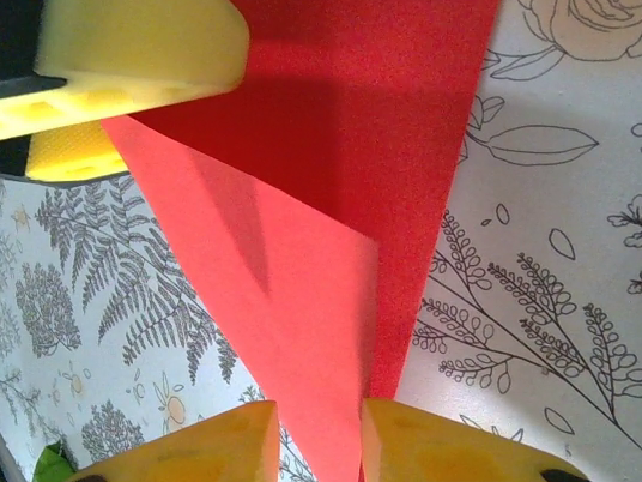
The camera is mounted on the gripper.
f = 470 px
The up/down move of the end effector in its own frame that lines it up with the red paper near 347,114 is 52 millimeters up.
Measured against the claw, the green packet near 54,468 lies left.
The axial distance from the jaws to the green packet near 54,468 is 95 millimeters.
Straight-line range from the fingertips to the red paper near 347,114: 71 millimeters.
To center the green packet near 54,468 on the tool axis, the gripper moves 132 millimeters left and 130 millimeters down.
